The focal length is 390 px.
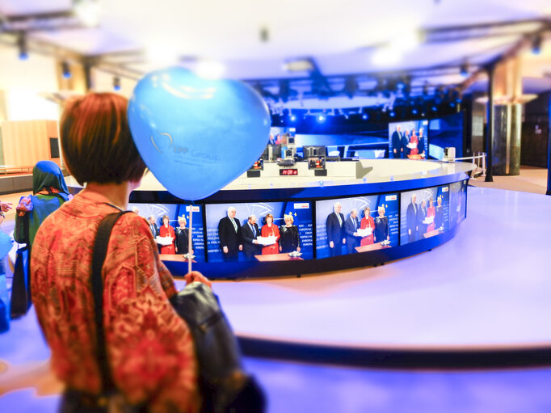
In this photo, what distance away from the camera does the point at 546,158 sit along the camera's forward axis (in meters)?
16.1

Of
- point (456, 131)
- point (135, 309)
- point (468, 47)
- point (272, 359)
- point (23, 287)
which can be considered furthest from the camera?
point (456, 131)

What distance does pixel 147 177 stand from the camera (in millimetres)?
6648

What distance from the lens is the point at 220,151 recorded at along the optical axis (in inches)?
45.2

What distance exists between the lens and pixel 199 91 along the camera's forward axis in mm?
1061

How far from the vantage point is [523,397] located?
182 cm

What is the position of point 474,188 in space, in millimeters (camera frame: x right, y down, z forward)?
(4795, -428, 9391)

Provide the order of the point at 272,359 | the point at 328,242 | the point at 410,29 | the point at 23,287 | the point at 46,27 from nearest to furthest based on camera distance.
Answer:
the point at 272,359 < the point at 23,287 < the point at 328,242 < the point at 46,27 < the point at 410,29

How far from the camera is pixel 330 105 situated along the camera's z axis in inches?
661

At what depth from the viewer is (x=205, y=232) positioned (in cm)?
322

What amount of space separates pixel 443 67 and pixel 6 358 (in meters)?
12.5

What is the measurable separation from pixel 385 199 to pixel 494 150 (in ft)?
38.2

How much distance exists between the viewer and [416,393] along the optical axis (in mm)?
1884

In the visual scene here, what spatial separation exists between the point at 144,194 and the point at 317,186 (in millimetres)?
1447

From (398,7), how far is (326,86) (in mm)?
7864

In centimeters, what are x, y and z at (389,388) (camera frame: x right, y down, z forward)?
(56, 90, 193)

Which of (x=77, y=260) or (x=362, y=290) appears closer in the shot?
(x=77, y=260)

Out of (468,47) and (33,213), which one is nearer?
(33,213)

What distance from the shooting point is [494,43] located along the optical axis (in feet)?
28.4

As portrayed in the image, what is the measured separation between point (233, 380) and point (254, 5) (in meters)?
6.02

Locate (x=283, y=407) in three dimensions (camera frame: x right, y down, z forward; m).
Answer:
(0.04, 0.92, 1.78)

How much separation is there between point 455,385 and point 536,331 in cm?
69

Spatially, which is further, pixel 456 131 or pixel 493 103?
pixel 456 131
